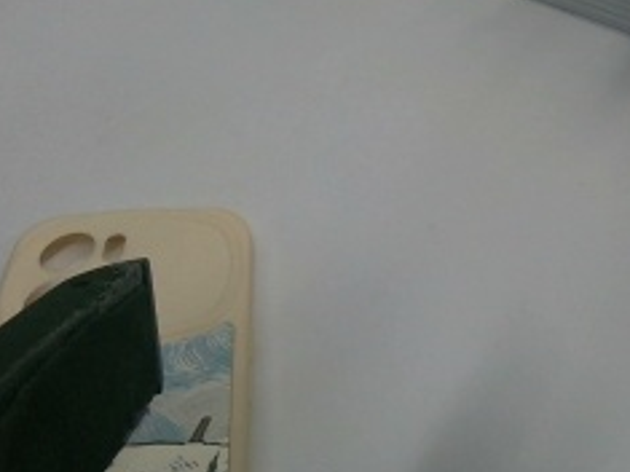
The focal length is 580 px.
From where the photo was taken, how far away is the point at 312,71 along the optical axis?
0.306 meters

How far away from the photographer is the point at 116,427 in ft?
0.260

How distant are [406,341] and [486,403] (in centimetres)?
3.4

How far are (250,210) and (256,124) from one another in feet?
0.177

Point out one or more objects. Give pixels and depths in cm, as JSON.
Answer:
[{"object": "case", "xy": [205, 323], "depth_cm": 20.1}]

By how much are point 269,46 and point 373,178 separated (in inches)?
4.42

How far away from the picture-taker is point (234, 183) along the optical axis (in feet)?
0.832

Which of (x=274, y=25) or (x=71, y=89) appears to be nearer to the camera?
(x=71, y=89)

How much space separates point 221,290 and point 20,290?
0.070 metres

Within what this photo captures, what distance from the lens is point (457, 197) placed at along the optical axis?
0.246 meters

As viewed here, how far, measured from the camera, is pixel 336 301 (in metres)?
0.213

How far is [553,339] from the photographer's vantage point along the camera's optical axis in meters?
0.200

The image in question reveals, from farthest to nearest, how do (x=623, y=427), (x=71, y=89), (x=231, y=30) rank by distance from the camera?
(x=231, y=30), (x=71, y=89), (x=623, y=427)

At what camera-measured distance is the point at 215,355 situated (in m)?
0.192

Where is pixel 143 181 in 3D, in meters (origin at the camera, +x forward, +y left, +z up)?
(0.255, 0.071, 0.023)

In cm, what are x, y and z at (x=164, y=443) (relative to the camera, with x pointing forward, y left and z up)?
(17.4, 4.3, -6.0)

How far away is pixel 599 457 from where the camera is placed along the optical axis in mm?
172

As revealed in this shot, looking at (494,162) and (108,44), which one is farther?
(108,44)
